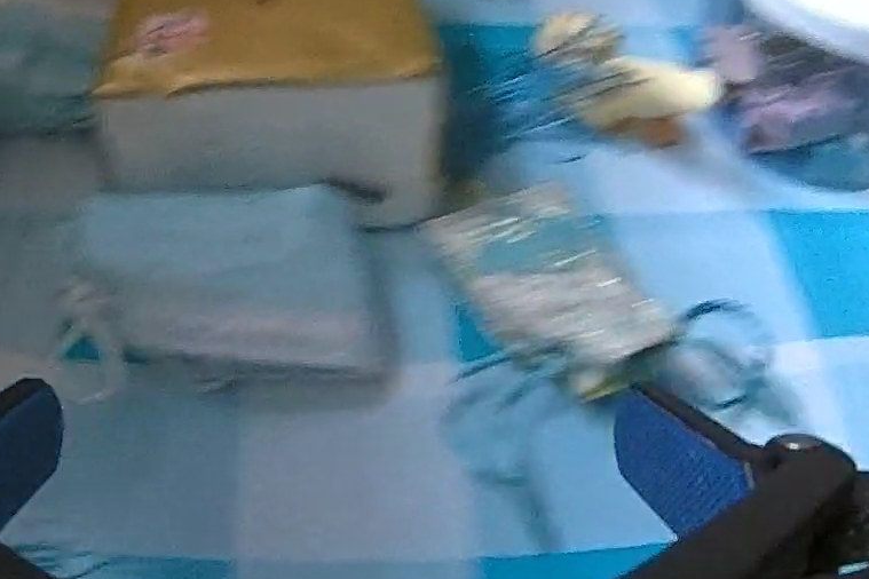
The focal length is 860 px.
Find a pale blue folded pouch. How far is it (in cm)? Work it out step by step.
Location: (222, 287)
Endpoints: (77, 282), (377, 282)
Span in pixels = 377 - 77 = 300 px
Physical span ~ 7.9 cm
Depth = focal length * physical span / span in pixels = 860 * 7.9 / 300 = 22.6 cm
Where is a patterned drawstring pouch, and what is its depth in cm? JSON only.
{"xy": [543, 287], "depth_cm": 21.9}
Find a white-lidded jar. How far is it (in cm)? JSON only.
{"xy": [835, 36], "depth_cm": 23.8}
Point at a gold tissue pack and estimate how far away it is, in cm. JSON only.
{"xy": [268, 1], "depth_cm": 24.7}
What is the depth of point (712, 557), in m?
0.07
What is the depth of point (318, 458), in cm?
20.8
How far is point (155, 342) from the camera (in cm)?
21.5
